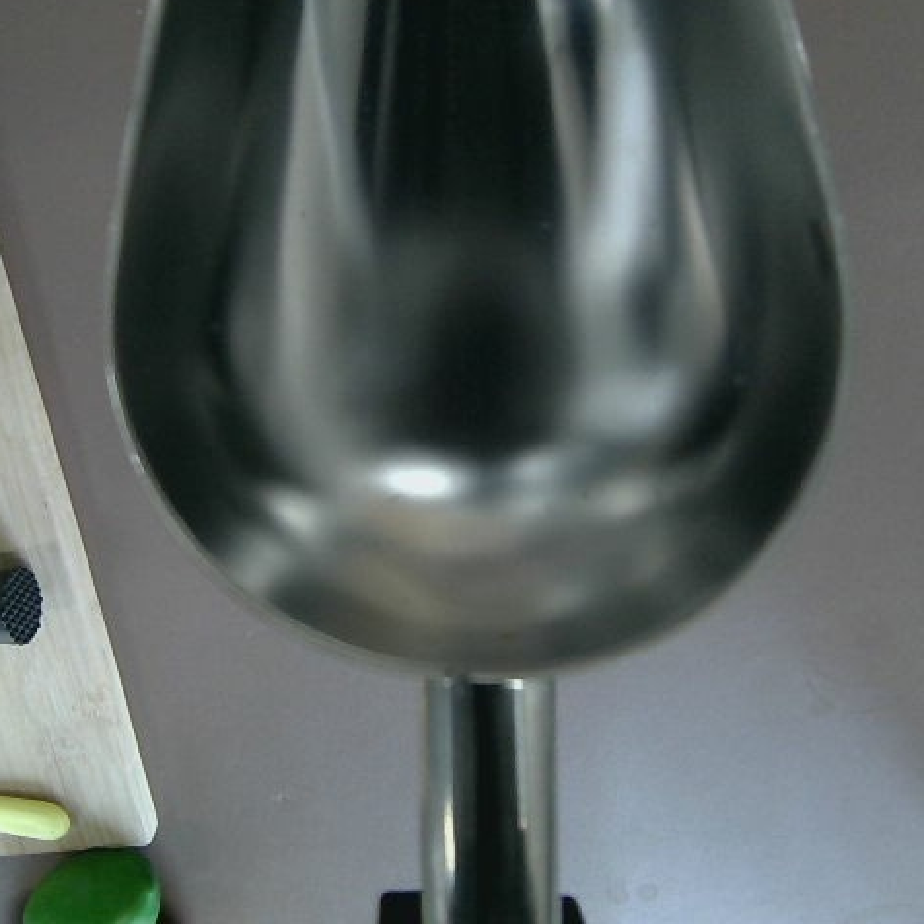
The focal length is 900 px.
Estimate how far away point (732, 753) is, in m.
0.43
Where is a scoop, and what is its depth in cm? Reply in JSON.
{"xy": [479, 292], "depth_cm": 10.3}
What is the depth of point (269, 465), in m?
0.10
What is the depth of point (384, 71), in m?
0.10
